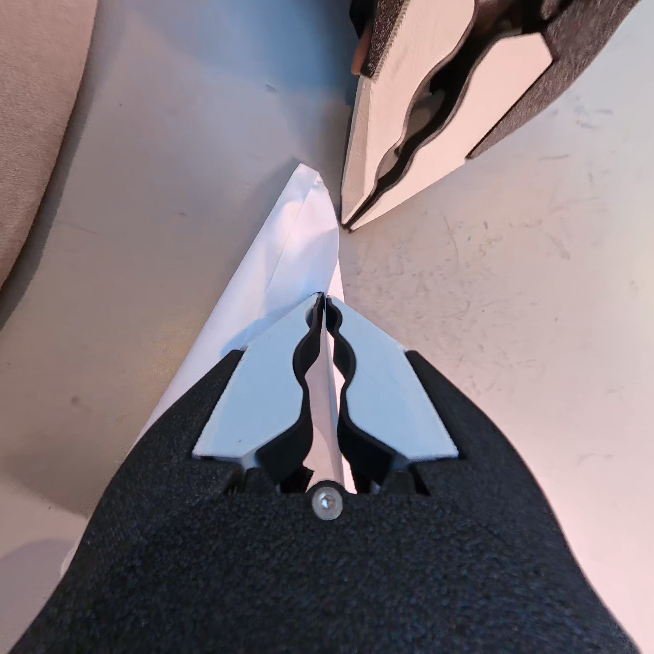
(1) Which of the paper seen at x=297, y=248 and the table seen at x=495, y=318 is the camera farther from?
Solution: The table.
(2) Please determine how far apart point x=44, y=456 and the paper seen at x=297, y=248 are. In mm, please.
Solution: 163 millimeters.
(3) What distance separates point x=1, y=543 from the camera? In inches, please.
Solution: 5.2 inches.
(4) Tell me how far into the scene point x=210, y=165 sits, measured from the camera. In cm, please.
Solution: 14.4 centimeters.
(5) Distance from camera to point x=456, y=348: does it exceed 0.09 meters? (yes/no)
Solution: Yes.
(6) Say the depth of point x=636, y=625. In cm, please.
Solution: 26.1 centimeters.
